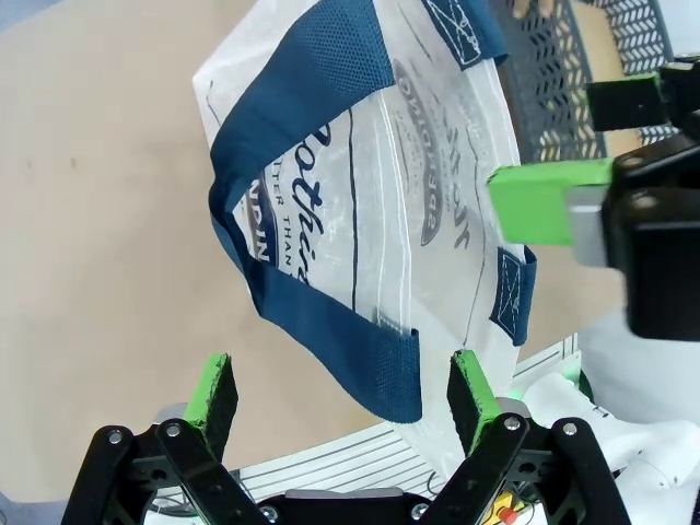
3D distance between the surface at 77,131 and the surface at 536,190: 417mm
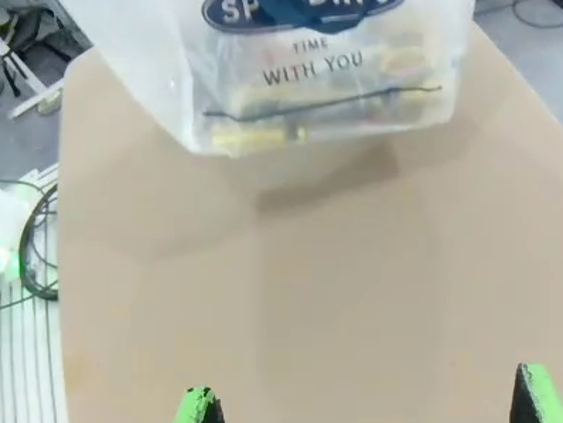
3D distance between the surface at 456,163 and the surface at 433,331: 174mm
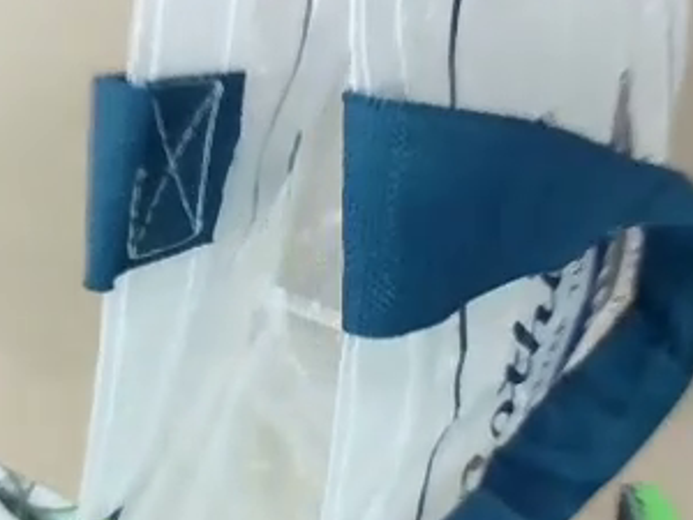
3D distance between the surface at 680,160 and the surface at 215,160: 288mm
